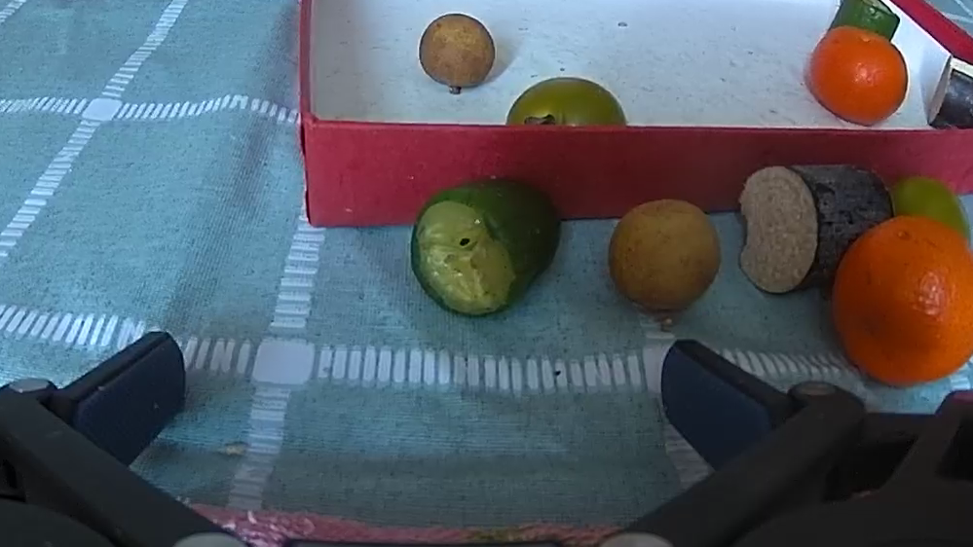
Question: Cutting the print down the middle and keeping only the right piece, would you still have most of the brown round fruit at [662, 252]?
Answer: yes

Question: Turn the photo upside down with a half-turn. Is the brown round fruit at [662, 252] then to the left or right of the green fruit at [483, 239]?
Answer: left

